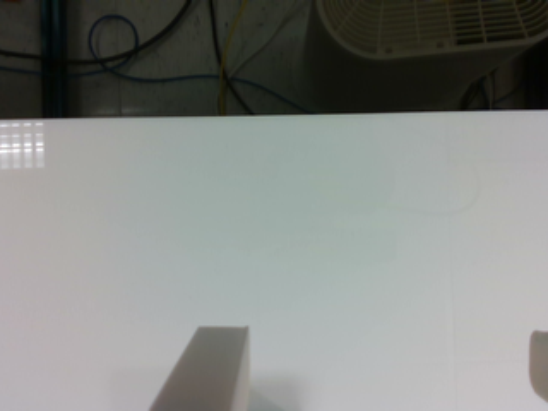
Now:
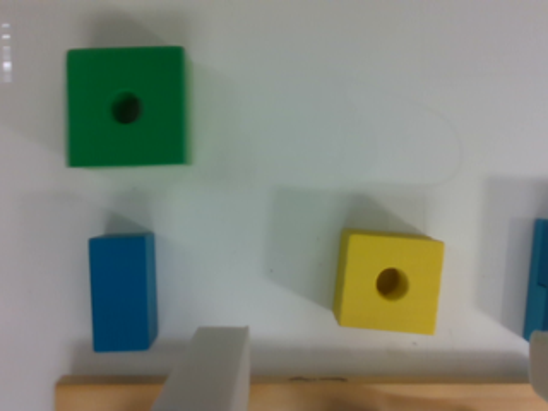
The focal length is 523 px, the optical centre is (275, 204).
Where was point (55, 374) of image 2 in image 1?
out of view
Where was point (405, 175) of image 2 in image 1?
out of view
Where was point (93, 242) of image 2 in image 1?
out of view
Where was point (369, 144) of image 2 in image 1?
out of view
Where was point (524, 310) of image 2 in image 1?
out of view
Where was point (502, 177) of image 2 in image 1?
out of view
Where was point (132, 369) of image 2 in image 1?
out of view
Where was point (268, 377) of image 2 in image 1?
out of view
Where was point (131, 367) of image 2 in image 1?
out of view
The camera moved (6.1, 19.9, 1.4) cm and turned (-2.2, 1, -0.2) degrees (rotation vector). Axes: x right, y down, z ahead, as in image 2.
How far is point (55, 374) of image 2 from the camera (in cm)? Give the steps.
Same point in image 1: out of view, so can't triangulate
Depth ≈ 30.8 cm
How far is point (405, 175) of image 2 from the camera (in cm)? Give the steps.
Same point in image 1: out of view, so can't triangulate
Depth ≈ 30.6 cm
